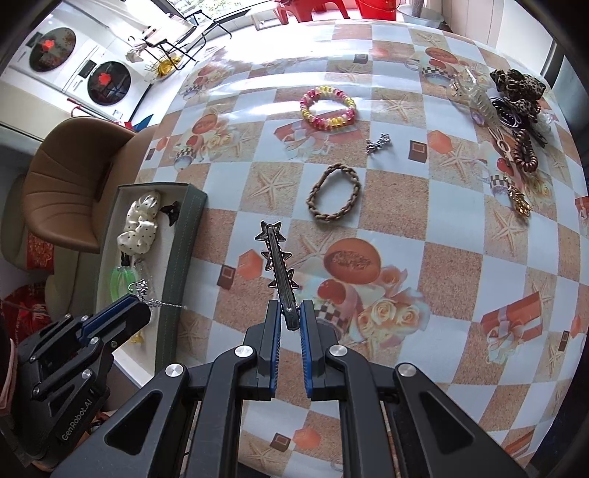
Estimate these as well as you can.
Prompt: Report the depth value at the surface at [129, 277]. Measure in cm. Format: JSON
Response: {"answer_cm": 28.5}

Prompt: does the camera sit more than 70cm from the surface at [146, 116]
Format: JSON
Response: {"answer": true}

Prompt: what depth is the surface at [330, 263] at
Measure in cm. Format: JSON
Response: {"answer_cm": 20.8}

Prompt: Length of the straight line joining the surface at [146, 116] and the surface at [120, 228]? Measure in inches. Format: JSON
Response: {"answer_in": 72.7}

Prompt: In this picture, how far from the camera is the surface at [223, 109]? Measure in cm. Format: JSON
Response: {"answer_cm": 29.2}

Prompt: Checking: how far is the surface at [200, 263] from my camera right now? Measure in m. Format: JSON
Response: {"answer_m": 0.259}

